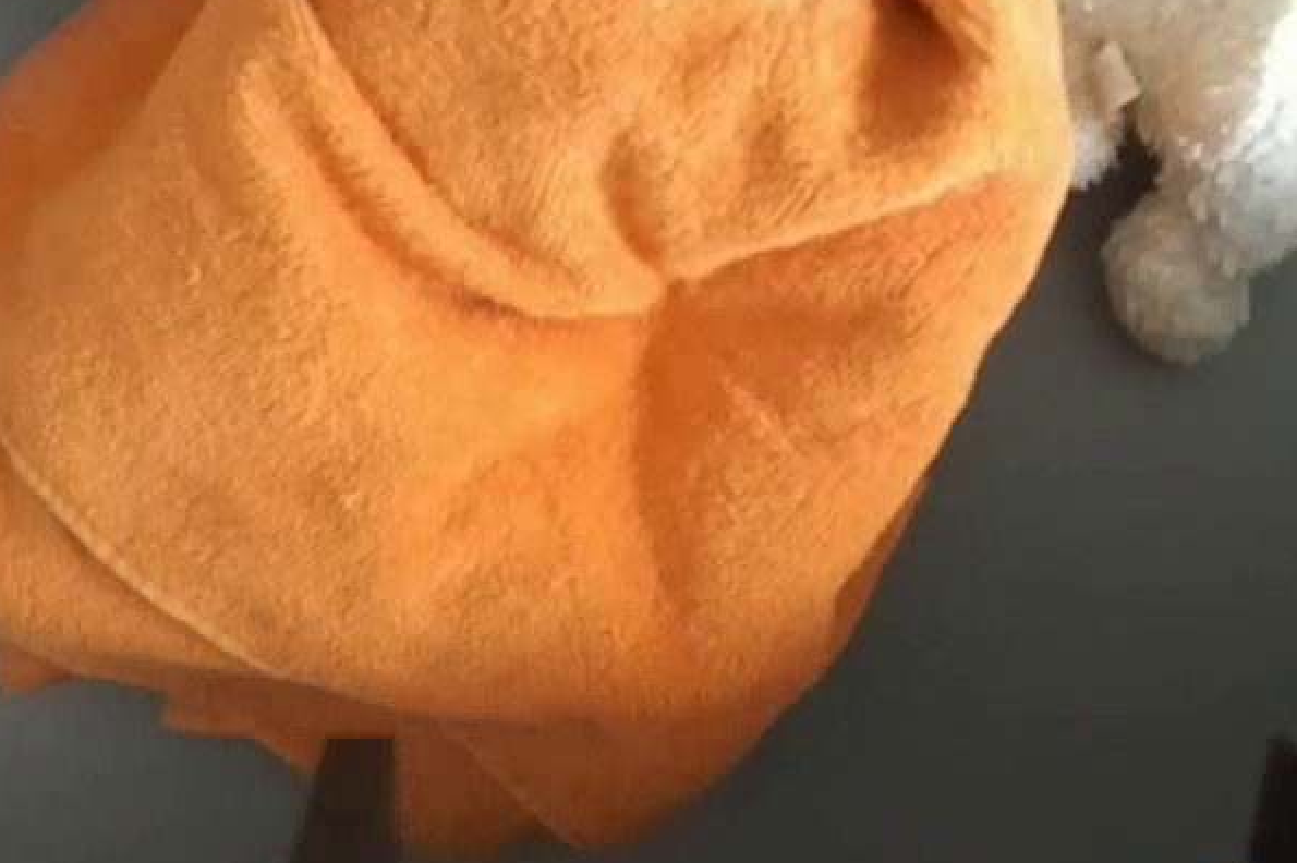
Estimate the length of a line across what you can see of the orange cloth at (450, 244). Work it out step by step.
Physical size ≈ 22.8 cm
Endpoints: (48, 39), (918, 483)
Apparent size = √((918 − 48)² + (483 − 39)²) = 977 px
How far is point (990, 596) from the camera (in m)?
0.451
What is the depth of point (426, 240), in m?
0.315
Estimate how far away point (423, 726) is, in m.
0.384
